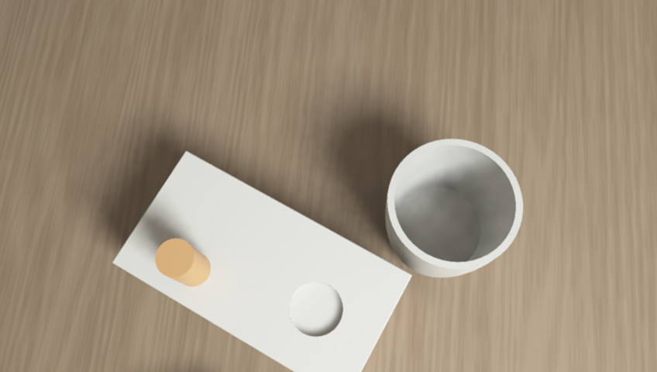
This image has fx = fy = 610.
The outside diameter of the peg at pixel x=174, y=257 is 0.8 inches.
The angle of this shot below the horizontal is 74°.
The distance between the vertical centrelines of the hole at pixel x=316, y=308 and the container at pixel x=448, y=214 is 4.0 inches.
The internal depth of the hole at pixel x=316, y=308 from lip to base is 0.2 inches.
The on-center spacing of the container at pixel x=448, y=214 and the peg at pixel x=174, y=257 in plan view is 6.4 inches.
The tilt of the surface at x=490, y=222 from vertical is 6°.
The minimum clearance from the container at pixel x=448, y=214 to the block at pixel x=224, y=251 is 0.3 inches.
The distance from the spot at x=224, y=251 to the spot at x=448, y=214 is 6.4 inches.
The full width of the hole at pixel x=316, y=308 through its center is 1.3 inches.
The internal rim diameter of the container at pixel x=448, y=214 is 2.8 inches.
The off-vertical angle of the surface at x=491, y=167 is 1°.
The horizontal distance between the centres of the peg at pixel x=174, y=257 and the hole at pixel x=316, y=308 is 3.1 inches.
